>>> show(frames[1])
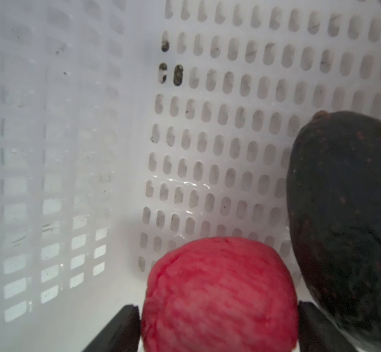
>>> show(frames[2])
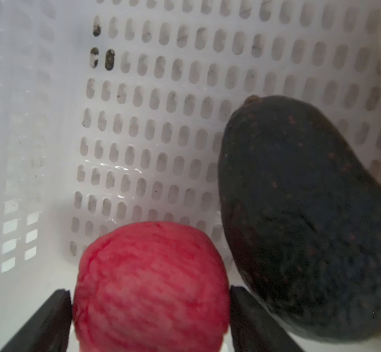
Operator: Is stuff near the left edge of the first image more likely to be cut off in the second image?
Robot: yes
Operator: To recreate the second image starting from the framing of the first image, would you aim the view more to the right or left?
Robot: right
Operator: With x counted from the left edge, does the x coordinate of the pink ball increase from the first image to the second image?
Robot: no
